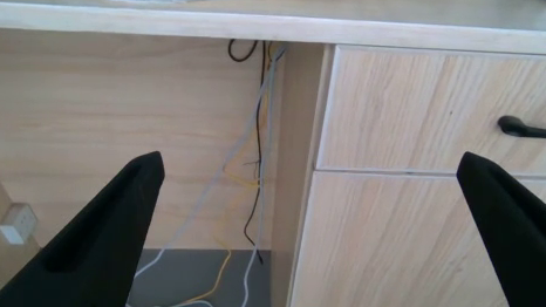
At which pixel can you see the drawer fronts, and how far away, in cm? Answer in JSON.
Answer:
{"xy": [438, 115], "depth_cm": 33.0}

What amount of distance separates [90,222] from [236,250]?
1210 mm

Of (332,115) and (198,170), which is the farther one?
(198,170)

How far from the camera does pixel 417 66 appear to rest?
0.301 metres

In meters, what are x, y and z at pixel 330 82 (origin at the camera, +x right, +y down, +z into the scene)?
(0.045, -0.055, 0.310)

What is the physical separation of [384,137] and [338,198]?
86 millimetres

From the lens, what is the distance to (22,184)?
1097 mm

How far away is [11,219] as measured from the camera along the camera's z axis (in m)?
1.094

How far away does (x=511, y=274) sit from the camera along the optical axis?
10.0 centimetres

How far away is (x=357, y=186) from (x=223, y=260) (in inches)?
36.93

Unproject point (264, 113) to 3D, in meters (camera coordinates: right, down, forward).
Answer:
(-0.021, -0.092, 0.920)

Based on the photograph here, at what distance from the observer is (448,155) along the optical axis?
1.179 feet

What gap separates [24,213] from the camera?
1121 mm

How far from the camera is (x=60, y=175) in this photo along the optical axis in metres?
1.078

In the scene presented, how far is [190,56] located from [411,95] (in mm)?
638

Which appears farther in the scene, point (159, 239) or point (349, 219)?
point (159, 239)

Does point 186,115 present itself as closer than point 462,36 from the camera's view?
No

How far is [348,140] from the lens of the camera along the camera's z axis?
1.137ft
